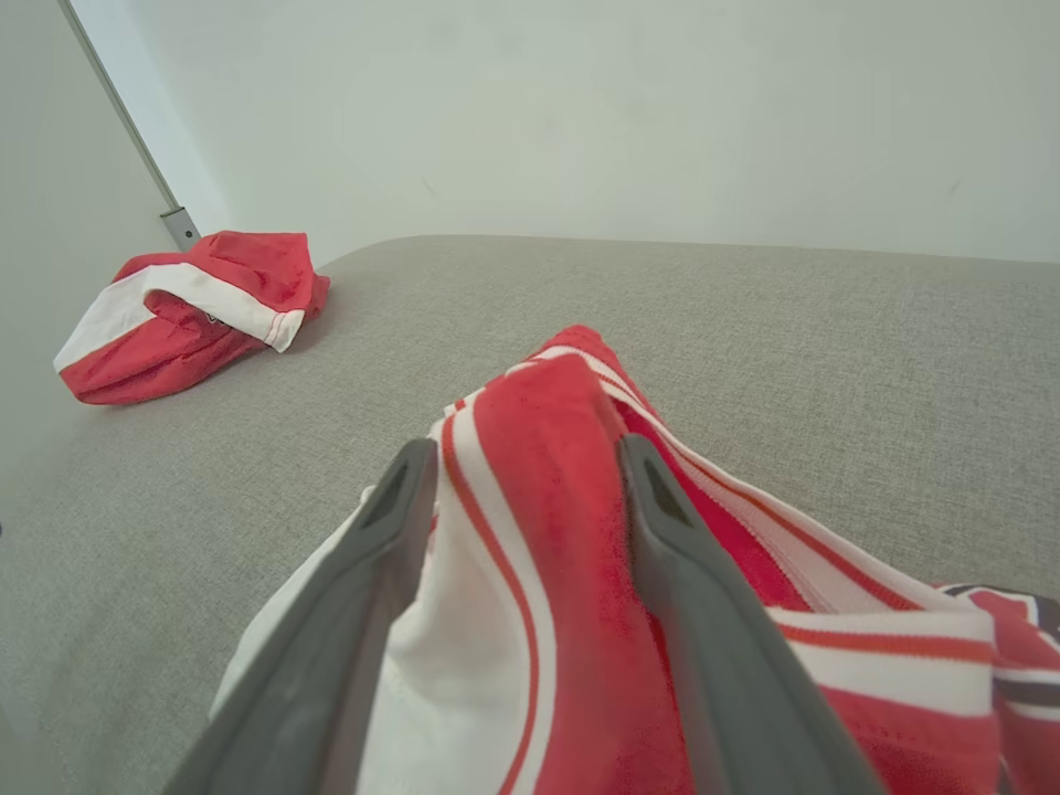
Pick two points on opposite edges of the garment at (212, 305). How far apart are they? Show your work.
Real size ≈ 19.7 cm
Edges: (55, 358), (314, 271)
Size in the image = sqrt((314 - 55)^2 + (358 - 271)^2) = 273 px
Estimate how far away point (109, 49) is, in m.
0.852
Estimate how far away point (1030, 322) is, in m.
0.228
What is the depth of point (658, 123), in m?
0.529
